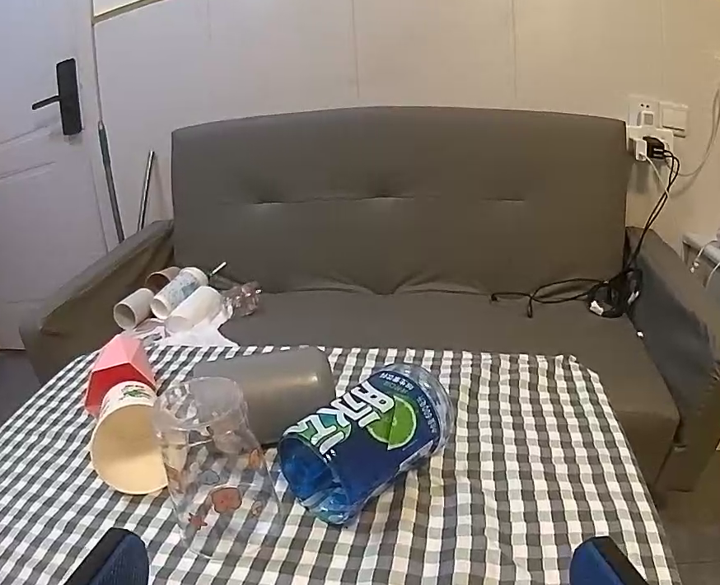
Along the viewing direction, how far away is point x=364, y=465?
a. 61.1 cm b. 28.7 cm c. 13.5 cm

b

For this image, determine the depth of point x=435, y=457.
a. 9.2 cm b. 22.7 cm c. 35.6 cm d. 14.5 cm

c

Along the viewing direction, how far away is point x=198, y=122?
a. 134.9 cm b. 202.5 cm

a

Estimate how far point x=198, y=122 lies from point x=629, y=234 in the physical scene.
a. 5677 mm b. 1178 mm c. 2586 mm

b

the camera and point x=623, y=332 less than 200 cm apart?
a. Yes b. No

a

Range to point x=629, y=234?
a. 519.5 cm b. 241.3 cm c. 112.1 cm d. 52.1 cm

c

